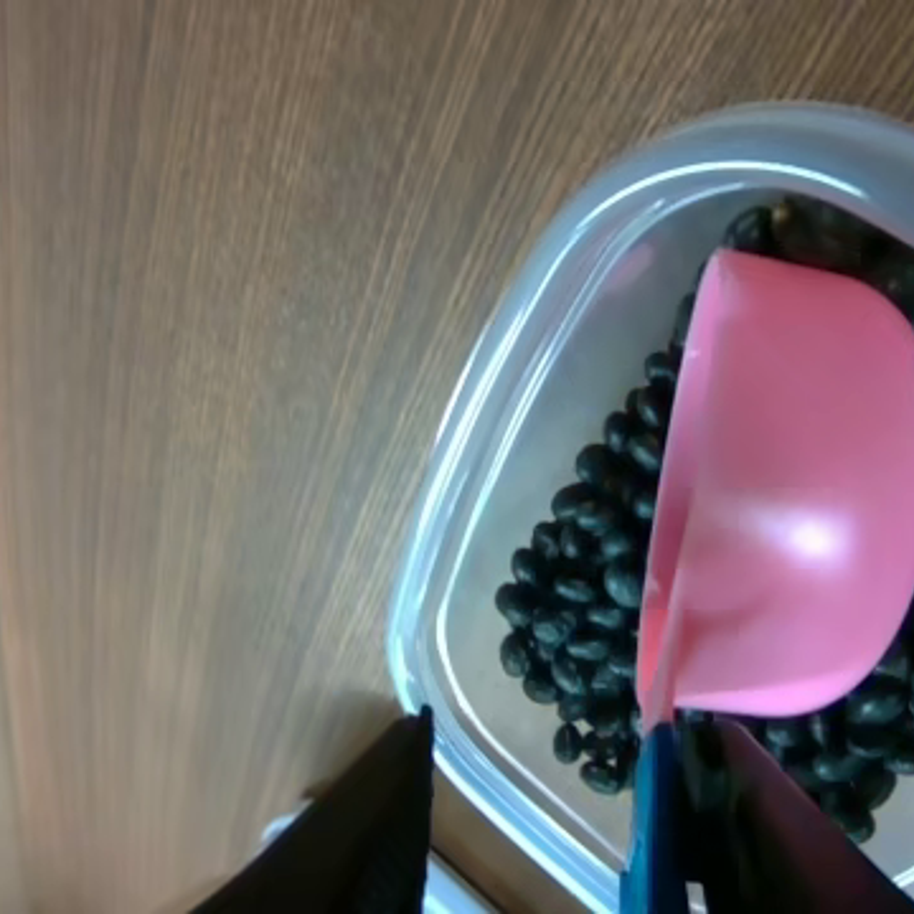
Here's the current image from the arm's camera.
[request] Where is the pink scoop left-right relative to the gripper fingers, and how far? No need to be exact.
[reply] 3 cm to the right
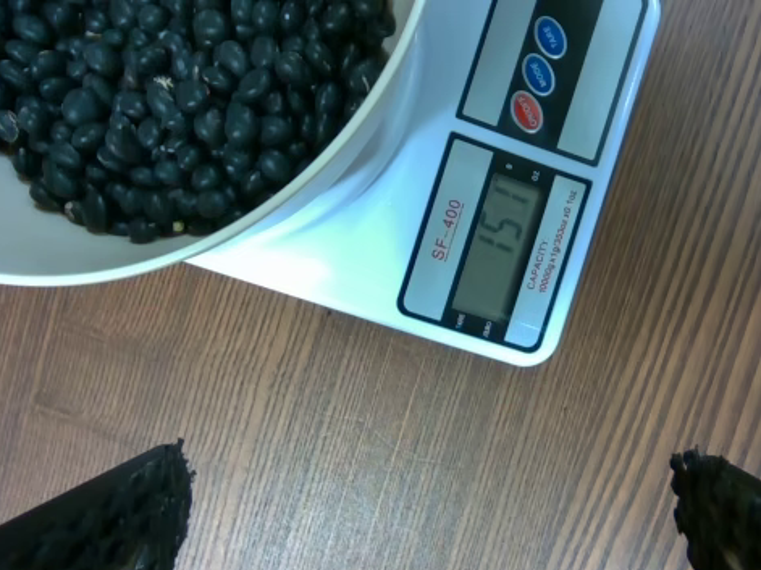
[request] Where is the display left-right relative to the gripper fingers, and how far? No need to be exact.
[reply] 2 cm to the right
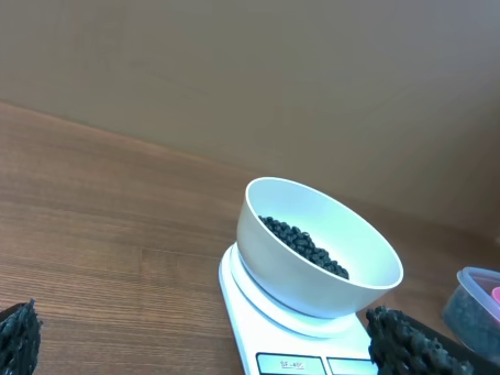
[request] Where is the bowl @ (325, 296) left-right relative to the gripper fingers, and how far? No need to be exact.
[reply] 9 cm to the right
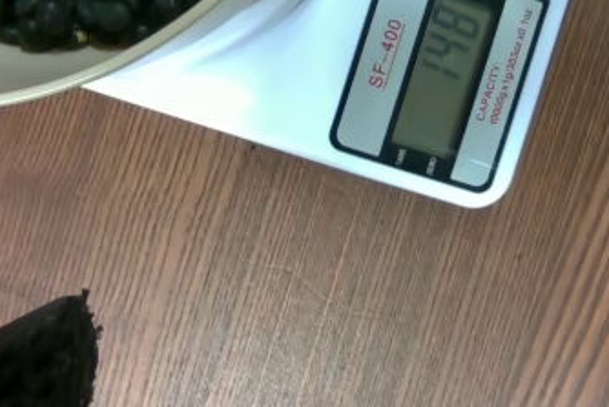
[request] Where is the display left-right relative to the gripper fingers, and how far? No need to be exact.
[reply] 2 cm to the right
